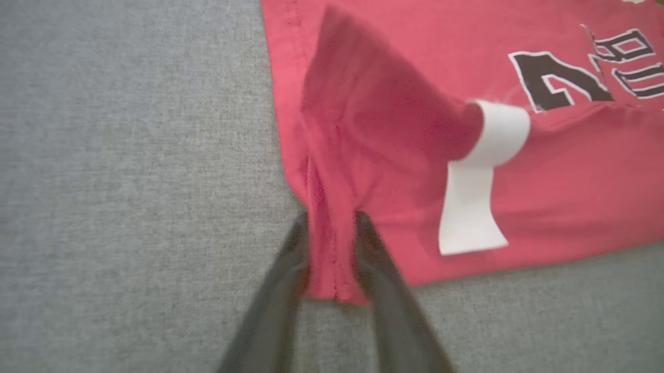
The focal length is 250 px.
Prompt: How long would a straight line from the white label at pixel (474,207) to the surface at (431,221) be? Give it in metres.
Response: Roughly 0.021 metres in a straight line.

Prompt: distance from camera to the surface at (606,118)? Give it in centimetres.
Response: Around 13.7 centimetres.

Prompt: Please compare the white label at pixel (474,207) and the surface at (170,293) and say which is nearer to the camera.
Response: The surface at (170,293), by the look of it.

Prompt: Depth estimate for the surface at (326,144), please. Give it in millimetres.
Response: Close to 101 millimetres.

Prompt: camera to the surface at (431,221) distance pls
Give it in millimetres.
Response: 109 millimetres.

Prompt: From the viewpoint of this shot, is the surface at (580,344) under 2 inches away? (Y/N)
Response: N.

